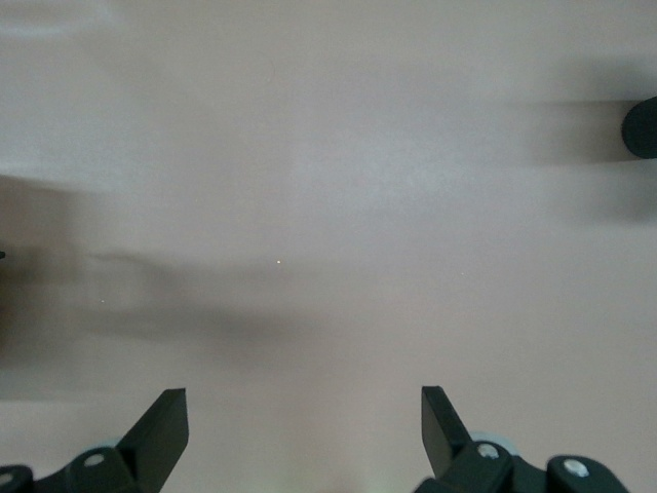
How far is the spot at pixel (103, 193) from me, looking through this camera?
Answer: 66.8 centimetres
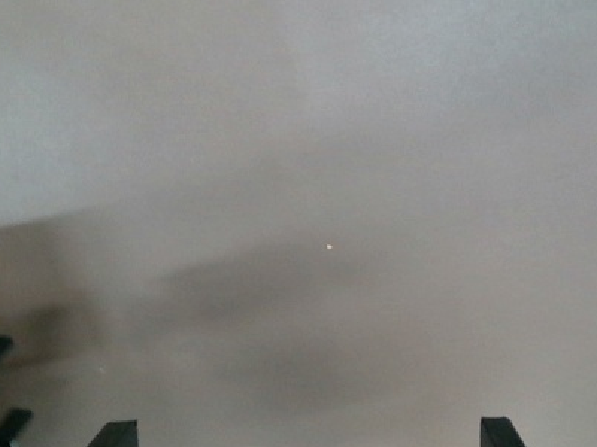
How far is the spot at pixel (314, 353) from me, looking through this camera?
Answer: 67.4 centimetres
